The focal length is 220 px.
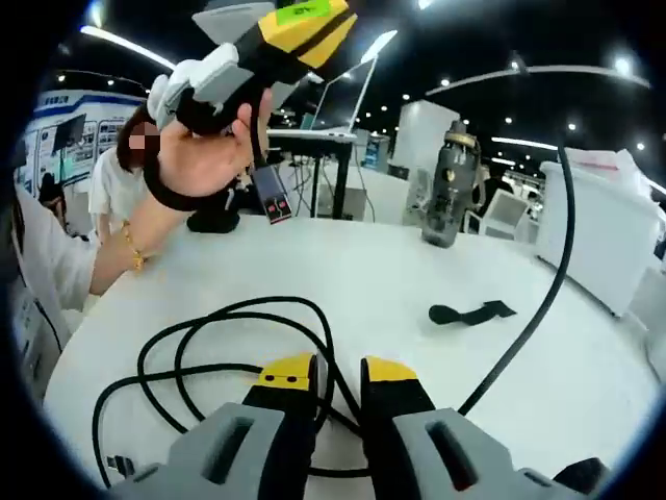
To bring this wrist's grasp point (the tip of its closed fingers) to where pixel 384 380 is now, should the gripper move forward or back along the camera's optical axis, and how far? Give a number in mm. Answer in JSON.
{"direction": "back", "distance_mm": 50}

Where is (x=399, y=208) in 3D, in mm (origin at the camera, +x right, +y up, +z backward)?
(546, 417, -2150)

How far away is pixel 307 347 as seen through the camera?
0.147 metres

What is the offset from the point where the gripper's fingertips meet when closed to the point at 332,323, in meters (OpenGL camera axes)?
(-0.022, -0.005, -0.047)

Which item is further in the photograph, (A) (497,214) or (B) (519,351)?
(A) (497,214)

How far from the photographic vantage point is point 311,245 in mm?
317

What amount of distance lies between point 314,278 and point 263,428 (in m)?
0.193

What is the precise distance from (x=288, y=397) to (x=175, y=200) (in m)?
0.159

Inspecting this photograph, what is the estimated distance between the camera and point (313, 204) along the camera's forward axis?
162.4 cm

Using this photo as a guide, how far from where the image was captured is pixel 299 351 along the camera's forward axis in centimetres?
14.2

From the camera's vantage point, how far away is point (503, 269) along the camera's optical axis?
0.339m

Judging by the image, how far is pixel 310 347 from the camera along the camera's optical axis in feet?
0.484

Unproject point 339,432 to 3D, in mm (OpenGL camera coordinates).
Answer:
(-3, -99, -89)

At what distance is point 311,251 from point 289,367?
0.709ft

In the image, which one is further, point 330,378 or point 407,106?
point 407,106

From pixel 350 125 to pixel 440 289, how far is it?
0.413 meters

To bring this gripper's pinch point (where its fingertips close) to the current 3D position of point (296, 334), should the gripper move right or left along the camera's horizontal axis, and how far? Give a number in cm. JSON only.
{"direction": "left", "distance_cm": 4.8}

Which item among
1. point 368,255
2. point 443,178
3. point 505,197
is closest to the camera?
point 368,255

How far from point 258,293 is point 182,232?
0.217 m

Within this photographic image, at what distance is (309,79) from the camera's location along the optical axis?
1.244 meters

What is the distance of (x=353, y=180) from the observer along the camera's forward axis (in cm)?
197.3

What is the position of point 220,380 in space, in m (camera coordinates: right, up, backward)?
(-0.078, -0.082, -0.103)

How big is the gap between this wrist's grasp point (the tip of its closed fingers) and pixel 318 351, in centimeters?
3.8

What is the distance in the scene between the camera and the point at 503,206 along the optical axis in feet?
5.503

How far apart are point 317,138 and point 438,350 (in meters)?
0.461

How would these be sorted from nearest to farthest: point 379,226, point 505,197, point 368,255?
point 368,255, point 379,226, point 505,197

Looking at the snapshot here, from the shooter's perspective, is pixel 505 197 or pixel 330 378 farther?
pixel 505 197
